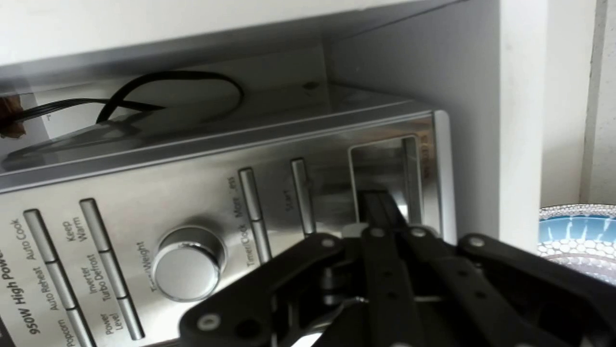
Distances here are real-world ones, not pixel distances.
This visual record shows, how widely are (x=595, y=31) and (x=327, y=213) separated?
0.609m

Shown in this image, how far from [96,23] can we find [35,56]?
0.95 inches

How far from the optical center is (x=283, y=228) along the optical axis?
0.475ft

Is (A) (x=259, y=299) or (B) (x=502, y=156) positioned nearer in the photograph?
(A) (x=259, y=299)

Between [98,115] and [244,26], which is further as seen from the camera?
[98,115]

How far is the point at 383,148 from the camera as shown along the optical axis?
5.78 inches

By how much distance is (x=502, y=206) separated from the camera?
0.148 m

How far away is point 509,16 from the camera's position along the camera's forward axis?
129mm

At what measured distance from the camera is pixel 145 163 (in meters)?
0.124

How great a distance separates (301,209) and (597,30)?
0.620m

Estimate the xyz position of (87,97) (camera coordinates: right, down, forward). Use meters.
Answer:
(-0.294, -0.103, 0.466)

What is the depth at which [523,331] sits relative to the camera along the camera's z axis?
0.241ft

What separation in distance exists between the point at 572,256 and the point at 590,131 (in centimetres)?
20.4

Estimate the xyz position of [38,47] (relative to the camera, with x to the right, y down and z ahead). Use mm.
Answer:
(-92, -43, 120)

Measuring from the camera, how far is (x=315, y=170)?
0.464ft

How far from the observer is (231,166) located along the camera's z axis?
0.133m

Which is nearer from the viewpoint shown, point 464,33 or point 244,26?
point 244,26
